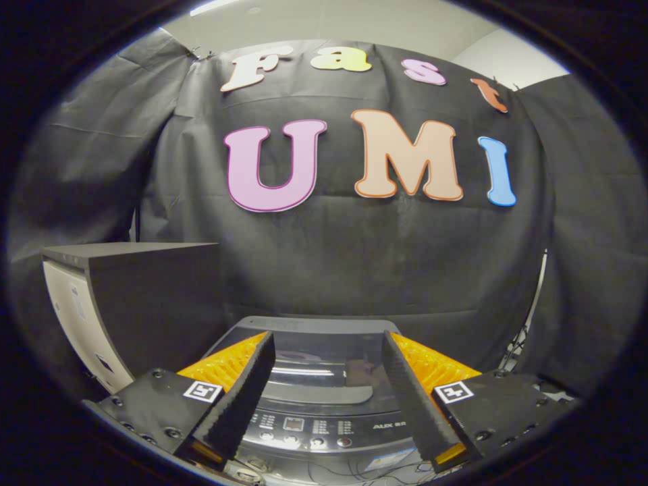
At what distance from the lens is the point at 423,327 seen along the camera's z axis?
0.550 meters

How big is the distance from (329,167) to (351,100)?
0.884ft

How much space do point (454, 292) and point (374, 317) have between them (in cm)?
24.9

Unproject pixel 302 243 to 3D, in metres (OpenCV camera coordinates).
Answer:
(-0.055, 0.001, 0.550)

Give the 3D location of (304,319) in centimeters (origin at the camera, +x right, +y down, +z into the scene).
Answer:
(-4.5, 19.6, 46.8)

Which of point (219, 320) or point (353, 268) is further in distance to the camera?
point (353, 268)

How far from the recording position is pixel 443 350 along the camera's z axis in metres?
0.553

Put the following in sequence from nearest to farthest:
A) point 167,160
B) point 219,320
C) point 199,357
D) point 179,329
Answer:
point 179,329 → point 199,357 → point 219,320 → point 167,160

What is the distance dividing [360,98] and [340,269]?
22.76 inches

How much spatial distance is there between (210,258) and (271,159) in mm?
340

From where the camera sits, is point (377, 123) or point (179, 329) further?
point (377, 123)

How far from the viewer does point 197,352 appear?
29.5cm

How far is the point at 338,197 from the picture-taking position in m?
0.538

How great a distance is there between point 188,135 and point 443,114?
2.690 feet

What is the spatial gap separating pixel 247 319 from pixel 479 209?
0.714 meters

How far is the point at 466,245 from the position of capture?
1.765 feet

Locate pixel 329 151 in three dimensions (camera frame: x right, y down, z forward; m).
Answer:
(0.011, -0.274, 0.532)

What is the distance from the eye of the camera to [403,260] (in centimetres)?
54.5

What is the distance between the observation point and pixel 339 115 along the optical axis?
0.523 metres

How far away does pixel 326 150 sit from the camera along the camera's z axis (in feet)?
1.745

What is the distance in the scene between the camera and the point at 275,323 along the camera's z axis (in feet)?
1.449

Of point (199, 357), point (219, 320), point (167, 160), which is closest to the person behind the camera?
point (199, 357)
